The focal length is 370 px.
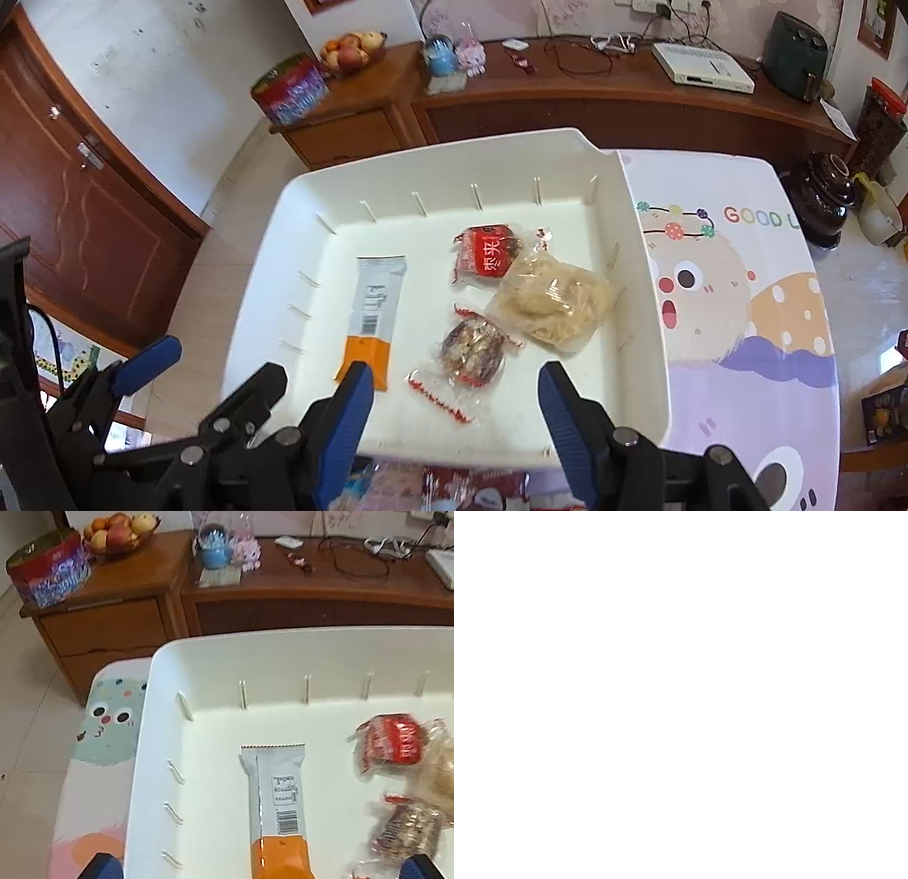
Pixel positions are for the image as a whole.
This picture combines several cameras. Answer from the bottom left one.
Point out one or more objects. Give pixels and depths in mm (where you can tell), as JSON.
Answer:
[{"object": "wooden sideboard", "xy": [319, 594], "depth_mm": 1036}, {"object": "white tray", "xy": [152, 772], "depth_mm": 244}, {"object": "red packet", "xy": [396, 740], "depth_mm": 275}, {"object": "brown clear-wrapped sweet", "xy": [408, 832]}]

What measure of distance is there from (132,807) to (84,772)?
6.09 inches

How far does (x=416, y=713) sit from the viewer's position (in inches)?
12.76

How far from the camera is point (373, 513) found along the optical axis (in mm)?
1167

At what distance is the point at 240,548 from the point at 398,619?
1.809 feet

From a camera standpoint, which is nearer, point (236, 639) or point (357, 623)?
point (236, 639)

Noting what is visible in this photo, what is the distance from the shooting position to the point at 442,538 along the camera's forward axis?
1170mm

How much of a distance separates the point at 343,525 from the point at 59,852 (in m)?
1.359

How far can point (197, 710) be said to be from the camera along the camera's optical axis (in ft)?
1.148

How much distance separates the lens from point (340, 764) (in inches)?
11.77

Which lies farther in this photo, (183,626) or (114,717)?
(183,626)

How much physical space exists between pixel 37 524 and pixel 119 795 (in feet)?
9.300

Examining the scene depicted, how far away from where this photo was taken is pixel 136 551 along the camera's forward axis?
1104mm

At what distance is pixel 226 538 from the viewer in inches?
44.12

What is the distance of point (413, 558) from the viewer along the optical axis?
1.142 metres

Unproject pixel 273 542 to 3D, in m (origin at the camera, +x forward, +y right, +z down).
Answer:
(1.262, 0.158, -0.565)

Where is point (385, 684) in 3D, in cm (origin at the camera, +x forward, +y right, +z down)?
(32.8, 14.9, -1.4)

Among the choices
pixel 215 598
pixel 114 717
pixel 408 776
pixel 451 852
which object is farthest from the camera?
pixel 215 598
